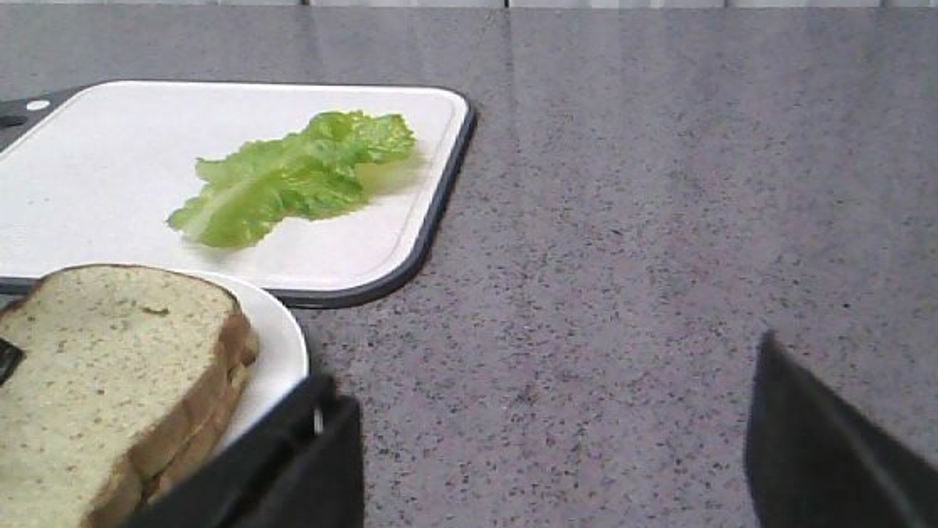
Using clock directions with 12 straight ahead, is the lettuce nearer 9 o'clock or 3 o'clock for someone in front of the camera facing it?
A) 9 o'clock B) 3 o'clock
=> B) 3 o'clock
Is the claim 'the lettuce is not on the right side of the photo' correct?
A) yes B) no
=> A) yes
